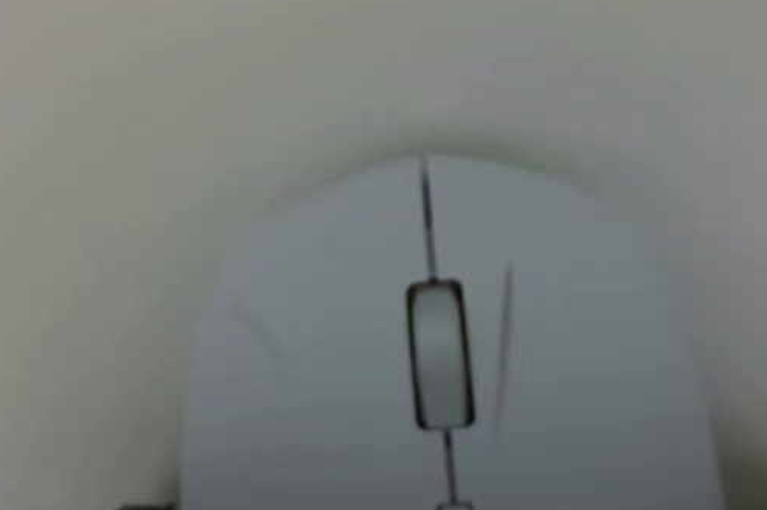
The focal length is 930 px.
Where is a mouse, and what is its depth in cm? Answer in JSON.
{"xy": [449, 461], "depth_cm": 9.7}
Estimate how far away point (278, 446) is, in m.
0.096
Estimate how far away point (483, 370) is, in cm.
9.8
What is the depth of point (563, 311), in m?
0.100
